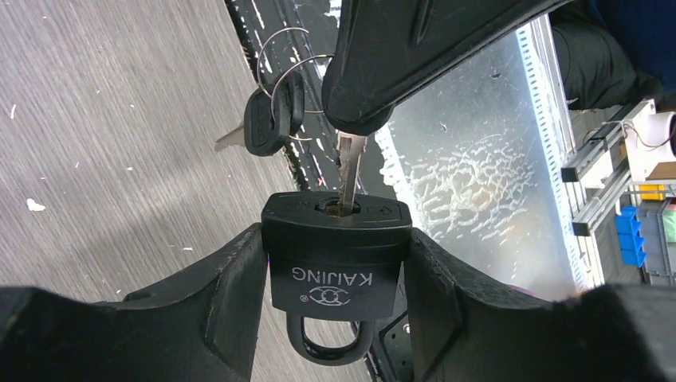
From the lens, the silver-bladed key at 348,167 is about 0.125 m away.
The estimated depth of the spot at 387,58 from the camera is 0.102 m.
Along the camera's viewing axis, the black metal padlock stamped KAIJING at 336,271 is 0.127 m out.
